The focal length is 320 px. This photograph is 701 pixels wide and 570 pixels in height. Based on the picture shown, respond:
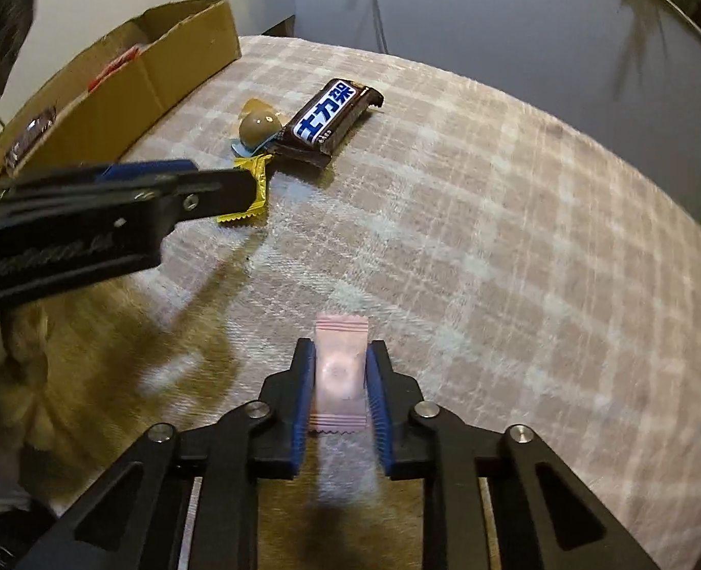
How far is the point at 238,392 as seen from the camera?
0.122 m

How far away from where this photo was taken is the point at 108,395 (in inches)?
4.56

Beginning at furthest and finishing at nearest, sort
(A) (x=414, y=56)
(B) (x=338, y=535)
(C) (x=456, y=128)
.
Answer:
(A) (x=414, y=56) → (C) (x=456, y=128) → (B) (x=338, y=535)

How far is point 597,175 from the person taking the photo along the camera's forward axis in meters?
0.171

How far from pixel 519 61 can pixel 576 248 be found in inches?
20.97

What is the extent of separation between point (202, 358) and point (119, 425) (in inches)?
2.35

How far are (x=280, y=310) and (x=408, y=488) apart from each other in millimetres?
95

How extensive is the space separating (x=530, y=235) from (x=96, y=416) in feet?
0.814

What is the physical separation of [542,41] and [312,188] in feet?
1.913

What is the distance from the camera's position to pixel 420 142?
17.5 centimetres

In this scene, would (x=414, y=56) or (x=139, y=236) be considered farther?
(x=414, y=56)

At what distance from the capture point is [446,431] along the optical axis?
0.071 metres

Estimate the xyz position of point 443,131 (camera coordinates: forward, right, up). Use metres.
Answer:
(0.179, 0.061, 0.097)

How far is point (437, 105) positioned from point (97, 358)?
264mm

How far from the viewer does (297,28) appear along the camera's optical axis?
570mm

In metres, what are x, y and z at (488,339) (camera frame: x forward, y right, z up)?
(0.132, 0.063, -0.025)

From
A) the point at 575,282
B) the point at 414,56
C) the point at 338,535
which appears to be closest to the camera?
the point at 338,535

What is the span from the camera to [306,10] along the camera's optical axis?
0.515 m

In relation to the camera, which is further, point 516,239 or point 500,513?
point 516,239

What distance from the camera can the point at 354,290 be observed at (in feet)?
0.461

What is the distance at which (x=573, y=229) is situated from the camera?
6.03 inches

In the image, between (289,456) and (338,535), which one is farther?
(338,535)

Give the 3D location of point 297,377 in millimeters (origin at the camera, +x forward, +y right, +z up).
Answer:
(96, -17, -29)
